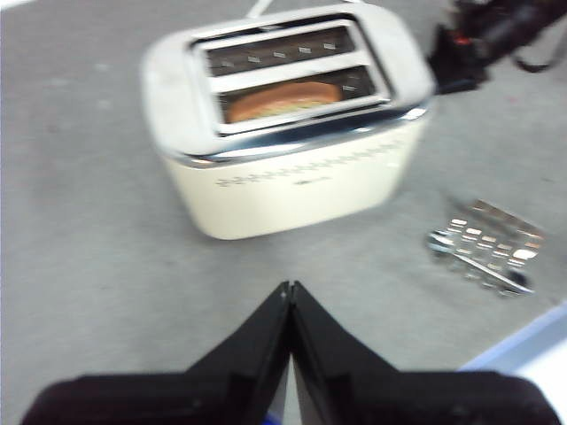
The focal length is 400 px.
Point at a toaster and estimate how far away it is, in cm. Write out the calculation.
Position in the image: (288, 117)
Edges: (156, 145), (434, 92)
Size in pixels = sqrt((434 - 156)^2 + (145 - 92)^2) = 283 px
Physical size ≈ 23.5 cm
Depth = focal length * physical size / size in pixels = 400 * 23.5 / 283 = 33.2 cm
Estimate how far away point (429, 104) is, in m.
0.343
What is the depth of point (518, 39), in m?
0.499
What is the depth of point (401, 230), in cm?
48.4
